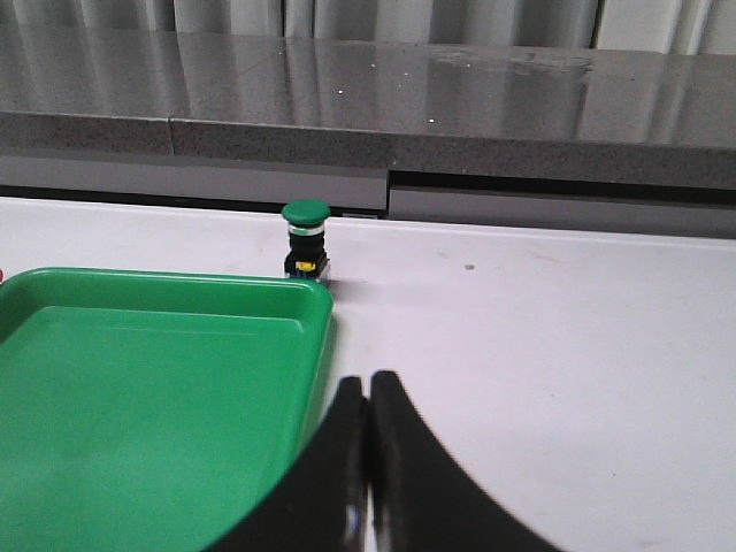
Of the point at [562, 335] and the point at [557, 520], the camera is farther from the point at [562, 335].
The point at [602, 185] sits 575 mm from the camera.
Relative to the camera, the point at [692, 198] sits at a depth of 574 mm.
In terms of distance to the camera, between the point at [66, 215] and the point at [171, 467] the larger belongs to the point at [66, 215].
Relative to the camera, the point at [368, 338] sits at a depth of 425 mm.
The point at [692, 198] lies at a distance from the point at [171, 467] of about 537 mm.
